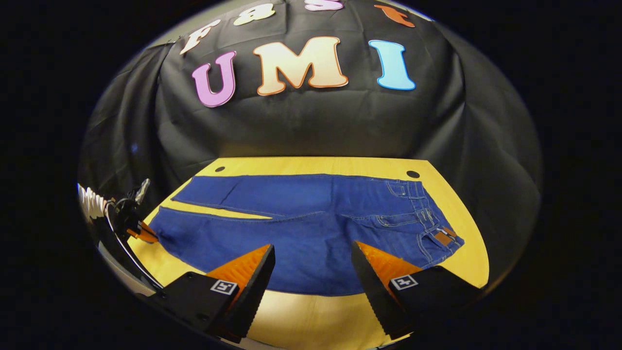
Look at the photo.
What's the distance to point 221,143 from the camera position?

About 74.2 centimeters

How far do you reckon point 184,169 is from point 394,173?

About 130.9 centimeters

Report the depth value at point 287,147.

About 71.7 centimeters

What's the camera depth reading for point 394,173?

About 55.2 centimeters

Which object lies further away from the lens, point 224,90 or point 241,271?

Point 224,90

